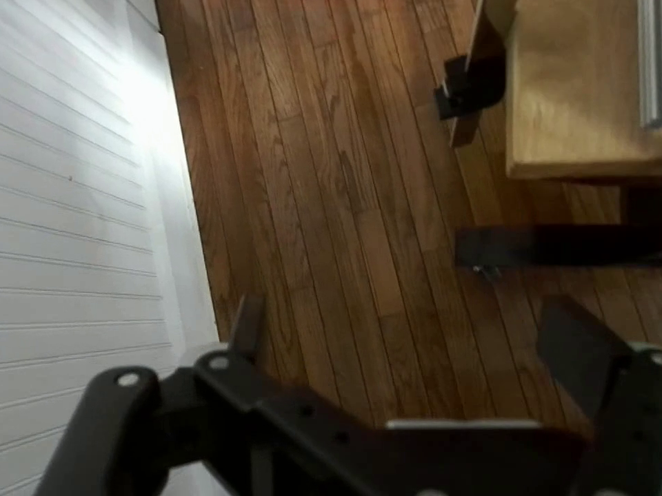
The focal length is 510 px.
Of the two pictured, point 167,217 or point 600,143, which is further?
point 167,217

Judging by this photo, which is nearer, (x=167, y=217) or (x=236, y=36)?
(x=167, y=217)

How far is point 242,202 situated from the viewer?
3.703ft

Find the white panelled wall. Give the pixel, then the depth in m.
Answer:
(2, 242), 0.588 m

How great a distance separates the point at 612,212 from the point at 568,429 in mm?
411

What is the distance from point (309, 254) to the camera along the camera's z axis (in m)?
1.08

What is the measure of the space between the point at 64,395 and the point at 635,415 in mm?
684

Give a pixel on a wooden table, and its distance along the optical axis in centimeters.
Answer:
[576, 103], 23.7 centimeters

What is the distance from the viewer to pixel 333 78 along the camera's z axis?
3.683ft

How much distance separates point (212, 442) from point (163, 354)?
32.20 inches

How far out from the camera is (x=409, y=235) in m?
1.04

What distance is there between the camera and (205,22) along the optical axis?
3.963 feet

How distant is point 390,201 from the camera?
1059 mm

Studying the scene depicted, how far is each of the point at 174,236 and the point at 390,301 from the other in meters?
0.46

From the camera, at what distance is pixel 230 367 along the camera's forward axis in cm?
11.1

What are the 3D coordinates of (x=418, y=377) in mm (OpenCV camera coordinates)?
(170, 254, 1000)

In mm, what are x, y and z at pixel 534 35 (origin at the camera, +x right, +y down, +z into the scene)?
(96, -100, 244)

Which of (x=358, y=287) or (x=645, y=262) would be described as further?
(x=358, y=287)

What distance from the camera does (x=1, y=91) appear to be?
650 millimetres
